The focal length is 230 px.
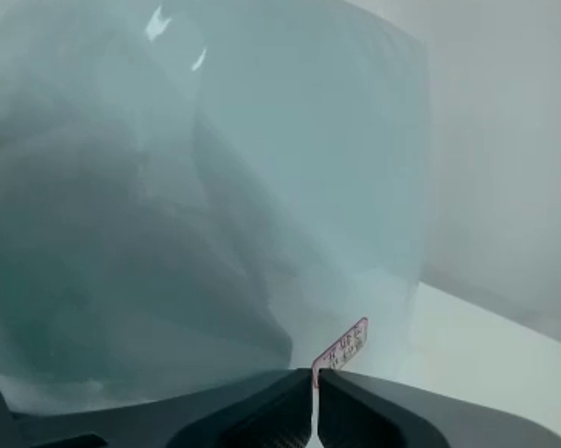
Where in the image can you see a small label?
[342,348]

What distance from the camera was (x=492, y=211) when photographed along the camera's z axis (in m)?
0.352

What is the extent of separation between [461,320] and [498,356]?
0.078m

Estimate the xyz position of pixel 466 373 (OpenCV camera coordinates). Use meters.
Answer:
(0.245, 0.198, 0.213)

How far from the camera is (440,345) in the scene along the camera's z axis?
255mm

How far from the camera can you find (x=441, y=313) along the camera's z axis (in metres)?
0.291

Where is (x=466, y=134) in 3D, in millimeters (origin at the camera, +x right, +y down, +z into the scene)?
(346, -186, 357)

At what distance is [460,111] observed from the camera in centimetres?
35.3

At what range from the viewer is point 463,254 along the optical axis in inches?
16.83

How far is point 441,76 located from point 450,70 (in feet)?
0.071

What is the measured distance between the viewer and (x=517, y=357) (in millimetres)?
191

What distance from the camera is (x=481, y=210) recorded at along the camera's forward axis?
14.59 inches

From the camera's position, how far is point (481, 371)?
0.204 meters

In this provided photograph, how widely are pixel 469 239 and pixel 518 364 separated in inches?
11.39
